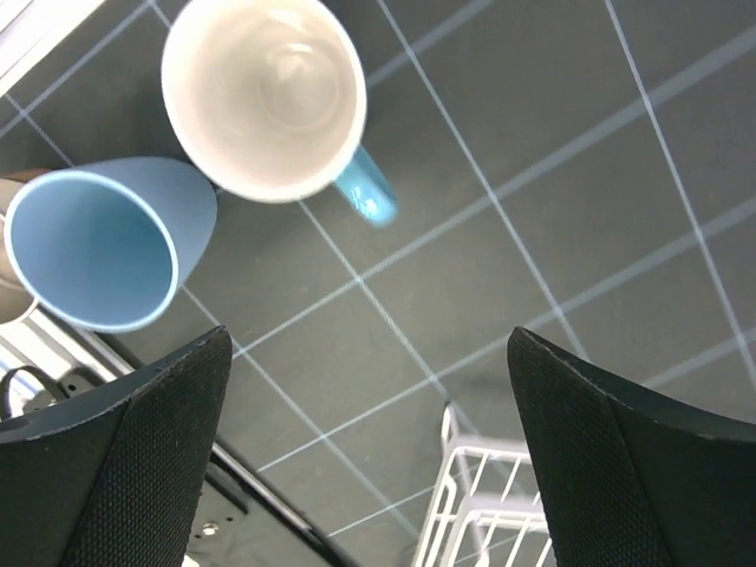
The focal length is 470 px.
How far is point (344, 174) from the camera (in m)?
0.211
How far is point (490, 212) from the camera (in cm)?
31.1
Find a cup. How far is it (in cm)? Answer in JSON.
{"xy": [266, 91], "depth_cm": 27.2}
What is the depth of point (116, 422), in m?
0.084
